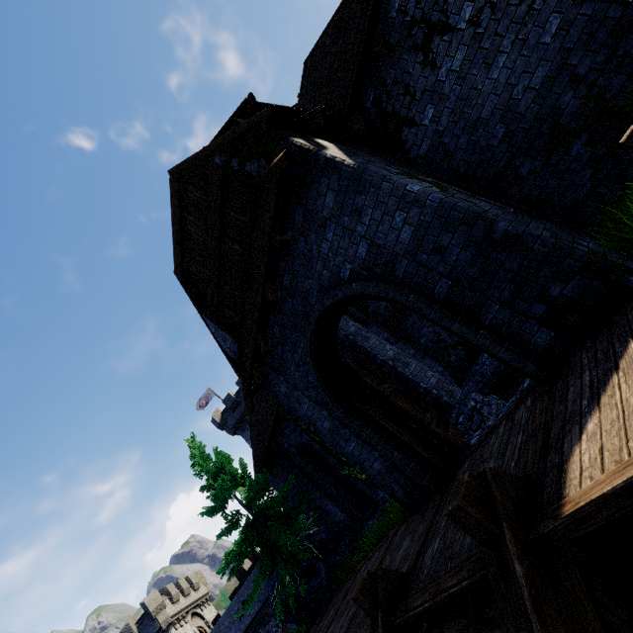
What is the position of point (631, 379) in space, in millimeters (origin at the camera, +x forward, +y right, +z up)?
(2576, 2564, -511)

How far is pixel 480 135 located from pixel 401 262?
11.7 feet

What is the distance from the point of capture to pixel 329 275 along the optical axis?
6148mm

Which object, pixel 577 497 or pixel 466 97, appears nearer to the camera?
pixel 577 497

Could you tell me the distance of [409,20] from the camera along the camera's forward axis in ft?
20.8

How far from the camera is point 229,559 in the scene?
12469mm

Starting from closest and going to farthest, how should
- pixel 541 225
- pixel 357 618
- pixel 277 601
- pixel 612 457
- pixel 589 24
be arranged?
1. pixel 612 457
2. pixel 541 225
3. pixel 589 24
4. pixel 357 618
5. pixel 277 601

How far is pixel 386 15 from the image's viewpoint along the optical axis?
655cm

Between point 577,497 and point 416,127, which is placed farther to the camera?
point 416,127

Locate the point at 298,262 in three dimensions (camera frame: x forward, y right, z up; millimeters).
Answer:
(6523, -377, 1111)

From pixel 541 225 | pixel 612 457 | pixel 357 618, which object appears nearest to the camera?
pixel 612 457

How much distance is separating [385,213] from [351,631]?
7683 millimetres

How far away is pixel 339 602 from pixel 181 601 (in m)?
36.9

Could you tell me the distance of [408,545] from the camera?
5965 millimetres

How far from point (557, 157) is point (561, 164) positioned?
146mm

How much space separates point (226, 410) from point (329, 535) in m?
24.0

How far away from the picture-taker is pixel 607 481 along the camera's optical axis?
6.73ft

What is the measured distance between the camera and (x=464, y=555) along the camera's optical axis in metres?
3.46

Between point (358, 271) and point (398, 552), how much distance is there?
18.8ft

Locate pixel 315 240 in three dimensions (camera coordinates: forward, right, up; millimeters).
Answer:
(6055, -28, 1447)

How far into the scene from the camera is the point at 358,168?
496 centimetres

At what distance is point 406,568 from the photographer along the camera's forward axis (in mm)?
5031

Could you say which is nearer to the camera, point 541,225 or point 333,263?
point 541,225
